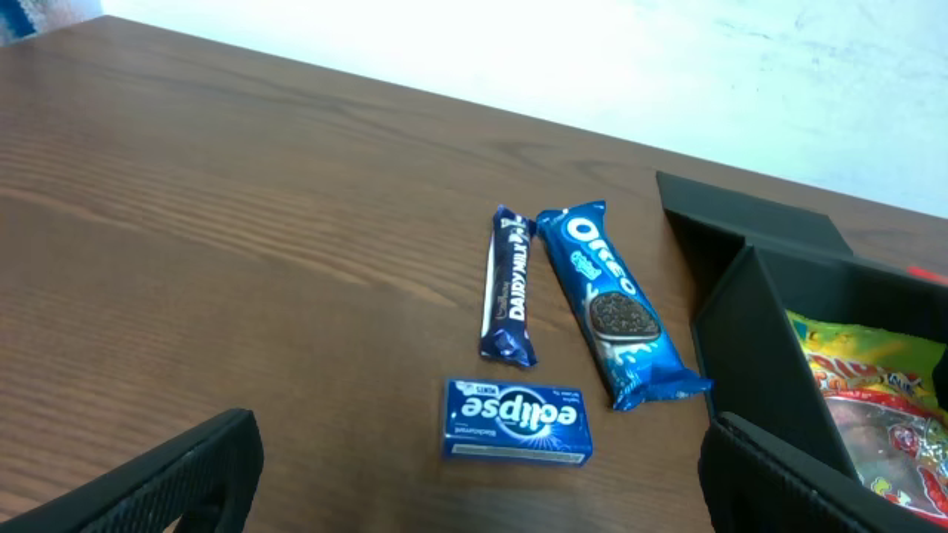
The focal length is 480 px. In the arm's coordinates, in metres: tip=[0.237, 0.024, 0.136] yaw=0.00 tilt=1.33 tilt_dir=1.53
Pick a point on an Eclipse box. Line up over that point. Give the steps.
Eclipse box: pixel (519, 421)
Going straight down, the gripper lands: below the image
Error right in the image ≈ 0.047 m
Error up in the image ≈ 0.087 m
Image right, in the arm's axes = (cos(yaw), sin(yaw)) = (cos(0.00), sin(0.00)) = (1.000, 0.000)
Image up, in the arm's axes = (-sin(yaw), cos(yaw)) = (0.000, 1.000)
Move = error right * image right + error up * image up = 0.047 * (1.000, 0.000) + 0.087 * (0.000, 1.000) = (0.047, 0.087) m
Goal = tip + move = (0.237, 0.024) + (0.047, 0.087) = (0.284, 0.111) m
Length of the move = sqrt(0.047^2 + 0.087^2) = 0.099 m
Lined up already (within 0.02 m)? 0.099 >= 0.02, so no
